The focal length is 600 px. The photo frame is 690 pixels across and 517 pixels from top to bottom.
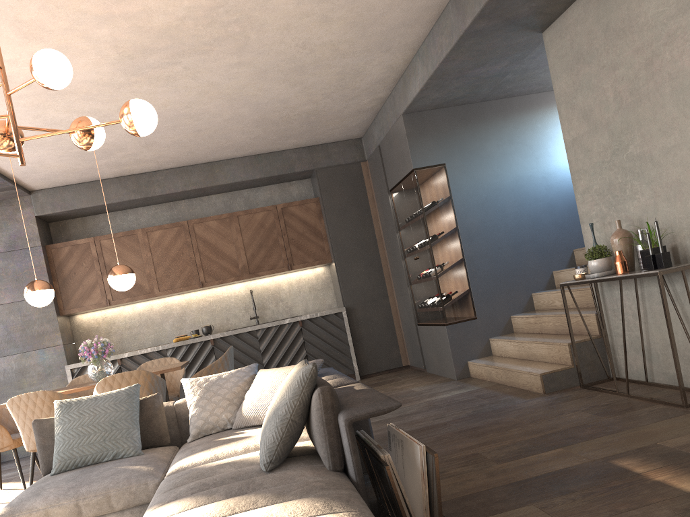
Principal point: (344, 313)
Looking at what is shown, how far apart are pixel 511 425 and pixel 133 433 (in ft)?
7.80

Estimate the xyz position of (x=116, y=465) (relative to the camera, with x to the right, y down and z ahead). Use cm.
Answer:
(-127, 85, 331)

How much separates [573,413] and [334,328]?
13.2 feet

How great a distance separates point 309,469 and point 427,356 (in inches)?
181

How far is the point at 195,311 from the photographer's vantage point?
25.5 feet

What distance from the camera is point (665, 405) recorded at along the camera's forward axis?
3612mm

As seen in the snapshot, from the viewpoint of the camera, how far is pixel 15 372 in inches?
274

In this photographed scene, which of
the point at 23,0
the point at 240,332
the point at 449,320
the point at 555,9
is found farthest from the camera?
the point at 240,332

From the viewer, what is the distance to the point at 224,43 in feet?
14.3

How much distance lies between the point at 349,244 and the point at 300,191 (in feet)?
3.57

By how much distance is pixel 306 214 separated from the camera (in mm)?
7703

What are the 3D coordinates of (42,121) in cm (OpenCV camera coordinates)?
(-259, -164, 509)

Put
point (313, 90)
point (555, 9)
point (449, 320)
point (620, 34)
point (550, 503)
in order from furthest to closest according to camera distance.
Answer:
point (449, 320) → point (313, 90) → point (555, 9) → point (620, 34) → point (550, 503)

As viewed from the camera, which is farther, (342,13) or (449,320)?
(449,320)

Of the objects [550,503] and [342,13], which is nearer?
[550,503]

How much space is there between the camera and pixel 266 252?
300 inches

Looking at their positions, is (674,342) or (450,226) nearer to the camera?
(674,342)

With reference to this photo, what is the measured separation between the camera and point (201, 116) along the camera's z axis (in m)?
5.75

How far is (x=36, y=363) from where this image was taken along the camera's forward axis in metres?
7.00

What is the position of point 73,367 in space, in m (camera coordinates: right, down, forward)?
(-3.18, 0.64, 6.96)

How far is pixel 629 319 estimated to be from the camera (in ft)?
14.2

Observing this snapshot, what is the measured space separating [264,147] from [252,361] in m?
2.61

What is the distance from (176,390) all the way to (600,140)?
175 inches
